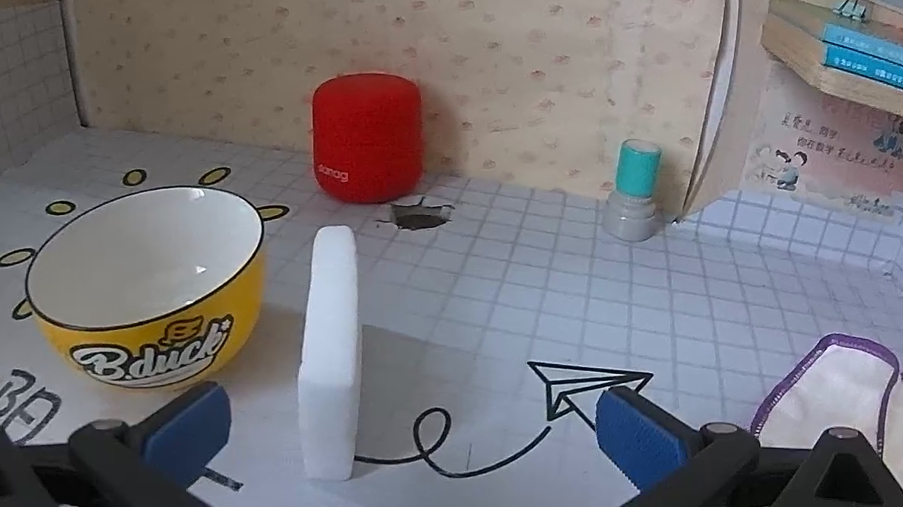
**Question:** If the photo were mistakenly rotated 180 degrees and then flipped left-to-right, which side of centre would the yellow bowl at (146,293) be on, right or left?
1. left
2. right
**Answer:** 1.

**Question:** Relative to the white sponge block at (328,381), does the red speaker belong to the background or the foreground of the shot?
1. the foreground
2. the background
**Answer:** 2.

